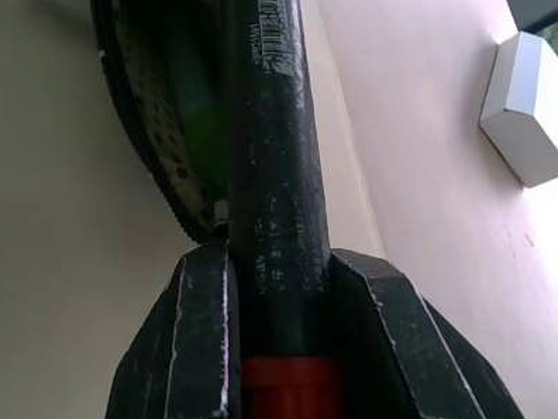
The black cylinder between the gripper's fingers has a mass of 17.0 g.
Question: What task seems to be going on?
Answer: The gripper seems to be picking up or moving a black, marker-like cylinder near an open zippered pouch.

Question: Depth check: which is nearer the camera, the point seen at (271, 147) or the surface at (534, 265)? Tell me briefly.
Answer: The closer one is the point seen at (271, 147).

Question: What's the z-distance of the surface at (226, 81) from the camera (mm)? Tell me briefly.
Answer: Around 111 mm.

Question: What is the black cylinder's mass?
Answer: 17.0 g

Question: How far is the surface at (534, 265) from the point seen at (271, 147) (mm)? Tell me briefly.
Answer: ~419 mm

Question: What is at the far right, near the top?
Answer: A white angular block

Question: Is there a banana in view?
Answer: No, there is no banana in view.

